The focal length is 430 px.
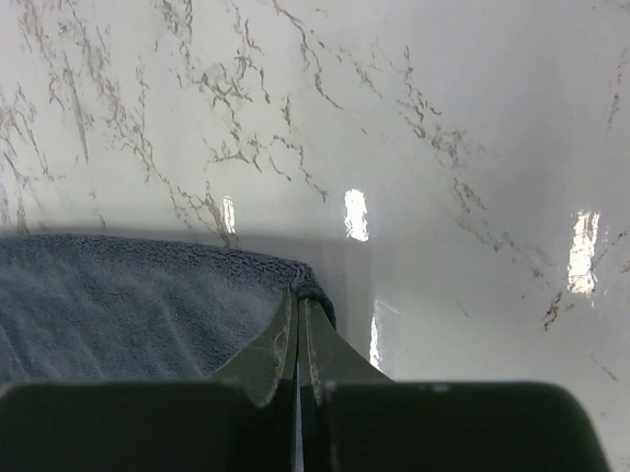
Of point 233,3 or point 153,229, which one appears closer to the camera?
point 233,3

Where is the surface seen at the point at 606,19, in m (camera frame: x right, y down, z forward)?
(0.077, -0.057, 0.115)

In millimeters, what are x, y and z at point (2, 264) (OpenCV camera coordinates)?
(-189, 17, 251)

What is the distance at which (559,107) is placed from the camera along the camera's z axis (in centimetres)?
12.3

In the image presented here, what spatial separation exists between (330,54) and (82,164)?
0.143m

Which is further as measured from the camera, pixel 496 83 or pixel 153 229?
pixel 153 229

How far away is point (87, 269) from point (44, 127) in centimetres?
7.9

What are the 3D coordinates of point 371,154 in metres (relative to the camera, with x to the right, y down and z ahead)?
(0.020, -0.028, 0.150)

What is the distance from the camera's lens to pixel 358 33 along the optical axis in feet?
0.467

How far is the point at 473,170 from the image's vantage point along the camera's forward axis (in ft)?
0.448

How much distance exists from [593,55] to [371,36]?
0.063m

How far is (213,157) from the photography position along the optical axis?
179mm

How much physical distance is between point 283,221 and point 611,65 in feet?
0.375

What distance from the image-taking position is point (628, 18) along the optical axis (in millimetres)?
113

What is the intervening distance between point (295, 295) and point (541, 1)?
111 millimetres

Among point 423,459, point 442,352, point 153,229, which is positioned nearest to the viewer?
point 423,459

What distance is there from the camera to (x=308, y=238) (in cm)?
16.8

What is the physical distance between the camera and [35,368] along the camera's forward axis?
10.46 inches

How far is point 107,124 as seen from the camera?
0.659 ft

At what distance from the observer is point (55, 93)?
21.2cm

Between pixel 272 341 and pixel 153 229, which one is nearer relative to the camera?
pixel 272 341

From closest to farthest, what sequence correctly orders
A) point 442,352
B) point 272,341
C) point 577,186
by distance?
point 272,341
point 577,186
point 442,352

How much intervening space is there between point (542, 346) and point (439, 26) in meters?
0.106
